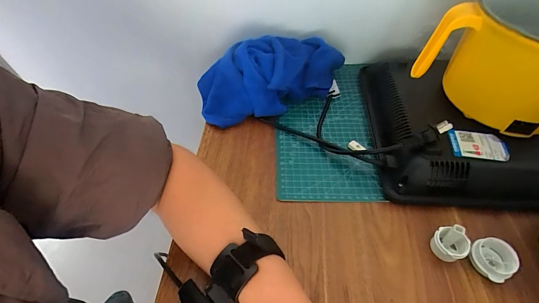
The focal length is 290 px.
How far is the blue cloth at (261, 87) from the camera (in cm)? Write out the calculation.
Opposite edges: (198, 91), (344, 58)
Physical size ≈ 23.7 cm
Apparent size = √((344 − 198)² + (91 − 58)²) = 150 px
Distance from the camera = focal length × physical size / apparent size = 290 × 23.7 / 150 = 45.8 cm
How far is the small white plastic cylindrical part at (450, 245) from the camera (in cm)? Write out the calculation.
Opposite edges: (429, 244), (471, 244)
Physical size ≈ 4.6 cm
Apparent size = 471 − 429 = 42 px
Distance from the camera = focal length × physical size / apparent size = 290 × 4.6 / 42 = 31.8 cm
